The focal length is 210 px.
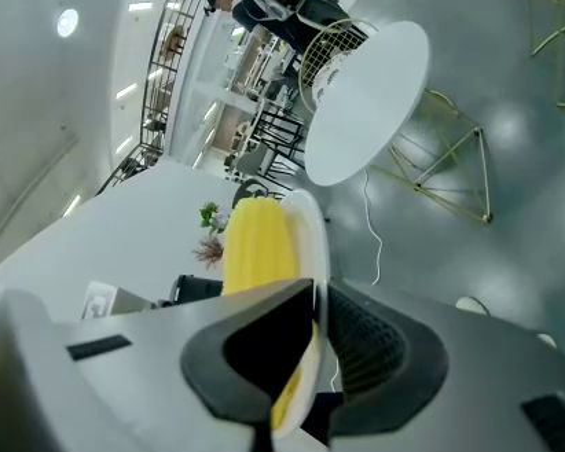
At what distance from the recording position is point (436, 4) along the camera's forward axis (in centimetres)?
78.6

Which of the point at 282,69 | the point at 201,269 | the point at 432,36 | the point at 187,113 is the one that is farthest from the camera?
the point at 187,113

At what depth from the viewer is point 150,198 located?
3.113m

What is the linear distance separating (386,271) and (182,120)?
562.7cm

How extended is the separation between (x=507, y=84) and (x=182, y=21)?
5.937 metres

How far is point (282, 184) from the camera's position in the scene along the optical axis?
301.8cm

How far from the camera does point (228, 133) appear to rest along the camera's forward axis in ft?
16.834

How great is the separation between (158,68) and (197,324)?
619.4cm

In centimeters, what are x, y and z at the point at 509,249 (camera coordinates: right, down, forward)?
(75.6, 12.9, 46.9)

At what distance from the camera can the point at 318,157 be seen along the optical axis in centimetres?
57.5

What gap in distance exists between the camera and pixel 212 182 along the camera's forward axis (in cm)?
382.9

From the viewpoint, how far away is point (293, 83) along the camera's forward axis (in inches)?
77.82

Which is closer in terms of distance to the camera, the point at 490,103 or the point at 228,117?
the point at 490,103

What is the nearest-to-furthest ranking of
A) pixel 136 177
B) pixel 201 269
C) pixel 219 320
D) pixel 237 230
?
pixel 219 320 → pixel 237 230 → pixel 201 269 → pixel 136 177

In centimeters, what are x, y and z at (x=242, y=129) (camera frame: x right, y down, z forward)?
(-62.6, -138.1, 285.8)

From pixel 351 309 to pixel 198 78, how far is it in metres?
5.644

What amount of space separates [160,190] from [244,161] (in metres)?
1.828

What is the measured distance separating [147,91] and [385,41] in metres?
6.151

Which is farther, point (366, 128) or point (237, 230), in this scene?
point (366, 128)

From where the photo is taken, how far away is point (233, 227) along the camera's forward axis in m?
0.152

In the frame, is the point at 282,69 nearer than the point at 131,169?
Yes

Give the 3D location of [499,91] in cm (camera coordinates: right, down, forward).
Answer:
(94.2, -55.3, 47.4)

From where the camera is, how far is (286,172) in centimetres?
297.3
